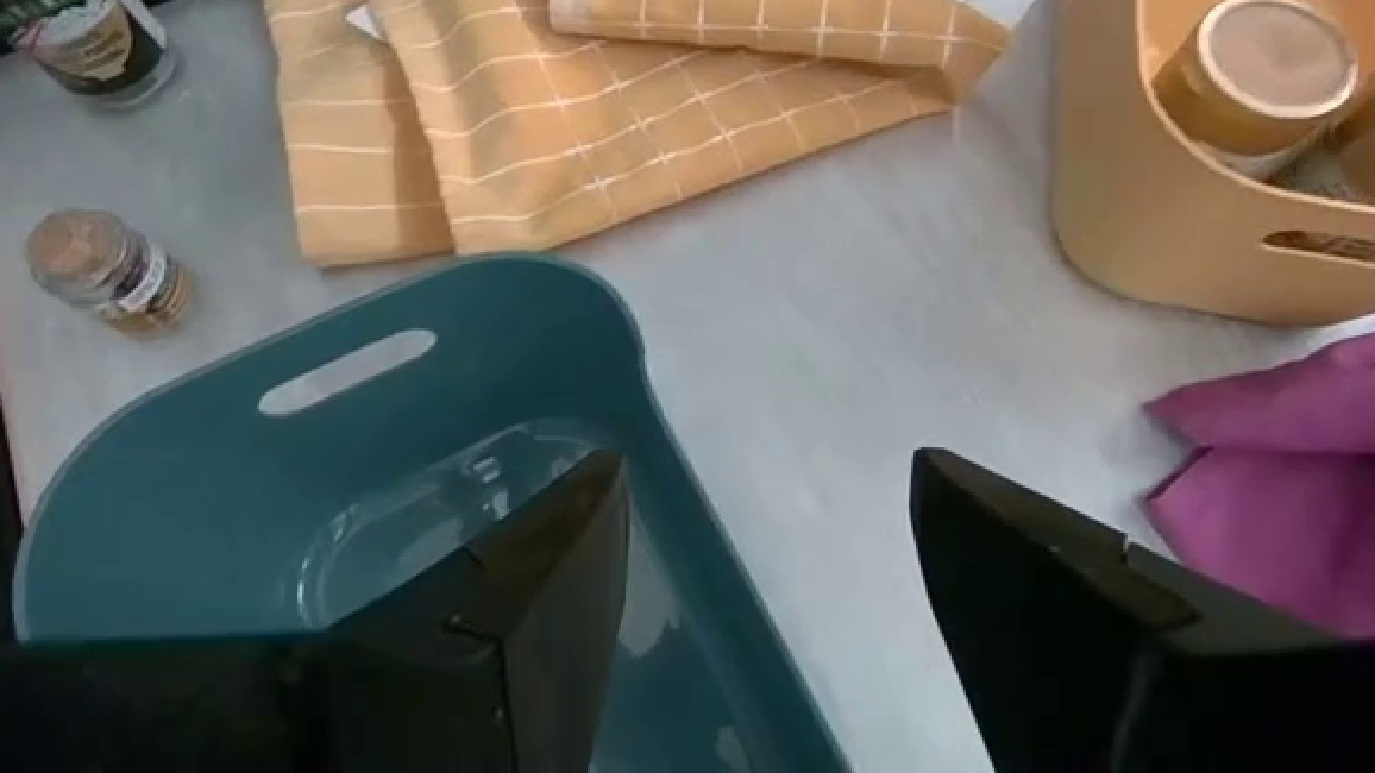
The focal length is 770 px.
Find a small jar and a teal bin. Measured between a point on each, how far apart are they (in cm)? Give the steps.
Small jar: pixel (112, 274), depth ≈ 32.2 cm
Teal bin: pixel (250, 503), depth ≈ 28.0 cm
Difference in the image plane ≈ 12.2 cm
Depth difference = 32.2 - 28.0 = 4.2 cm
Straight-line distance = √(difference in the image plane² + depth difference²) = √(12.2² + 4.2²) = 12.9 cm
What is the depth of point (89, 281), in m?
0.316
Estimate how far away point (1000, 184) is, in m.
0.399
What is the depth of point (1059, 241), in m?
0.380
